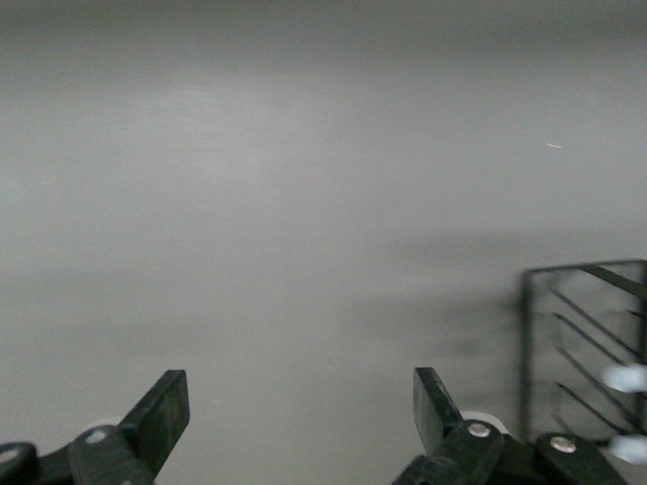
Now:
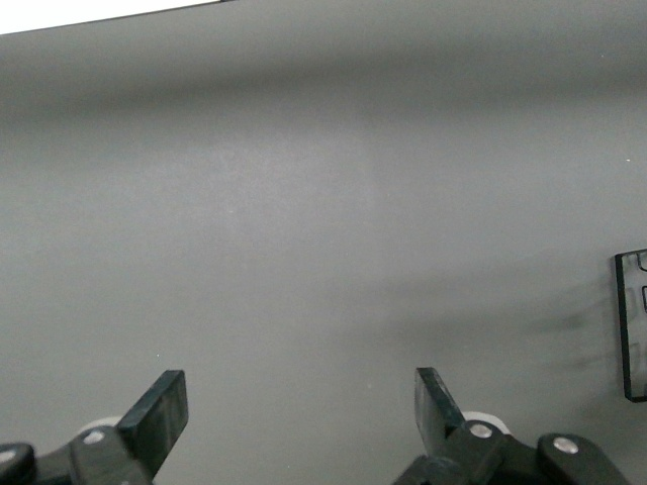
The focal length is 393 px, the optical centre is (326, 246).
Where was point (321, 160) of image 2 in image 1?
[153, 127]
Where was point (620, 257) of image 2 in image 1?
[530, 272]
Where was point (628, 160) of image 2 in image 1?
[551, 145]
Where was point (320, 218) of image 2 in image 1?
[154, 201]
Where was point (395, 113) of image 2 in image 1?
[244, 69]
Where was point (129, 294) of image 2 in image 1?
out of view
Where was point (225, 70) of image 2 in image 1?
out of view
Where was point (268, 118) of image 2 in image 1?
[86, 70]
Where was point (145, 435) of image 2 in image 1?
on the gripper
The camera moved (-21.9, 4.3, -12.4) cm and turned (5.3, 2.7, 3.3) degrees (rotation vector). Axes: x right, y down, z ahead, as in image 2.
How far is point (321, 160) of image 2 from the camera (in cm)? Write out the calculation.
Same point in image 1: (153, 127)
Lens distortion: small
Corrected for the turn = (153, 127) rotated by (-5.3, -2.7, -3.3) degrees = (129, 174)
Parallax in x = 129 - 321 = -192 px
Pixels from centre = 129 - 326 = -197 px
Depth = (focal length · move right - pixels from centre · move ahead) / parallax = (393 · (-21.9) - (-197) · (-12.4)) / (-192) = (-8606.7 - 2442.8) / (-192) = -11049.5 / (-192) = 57.5 cm
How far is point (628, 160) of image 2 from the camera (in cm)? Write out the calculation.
Same point in image 1: (551, 145)
Lens distortion: small
Corrected for the turn = (551, 145) rotated by (-5.3, -2.7, -3.3) degrees = (518, 173)
Parallax in x = 518 - 628 = -110 px
Pixels from centre = 518 - 326 = 192 px
Depth = (focal length · move right - pixels from centre · move ahead) / parallax = (393 · (-21.9) - 192 · (-12.4)) / (-110) = (-8606.7 - (-2380.8)) / (-110) = -6225.9 / (-110) = 56.6 cm
